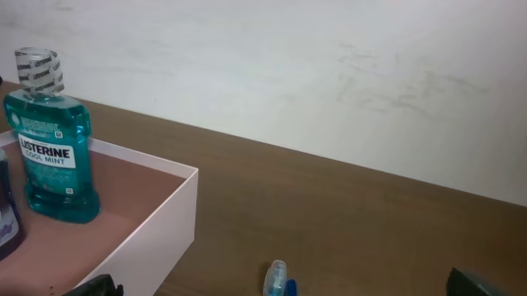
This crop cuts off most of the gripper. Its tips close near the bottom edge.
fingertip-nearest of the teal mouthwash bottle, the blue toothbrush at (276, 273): The blue toothbrush
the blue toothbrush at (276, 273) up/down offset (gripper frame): Down by 14.6 cm
